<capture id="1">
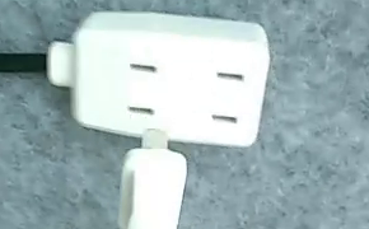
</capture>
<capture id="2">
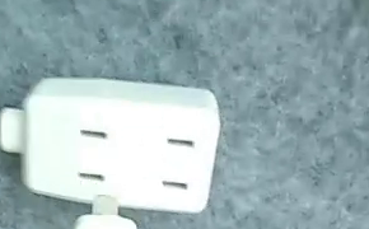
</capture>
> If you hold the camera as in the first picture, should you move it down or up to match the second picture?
Up
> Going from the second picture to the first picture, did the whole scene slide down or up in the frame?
Up
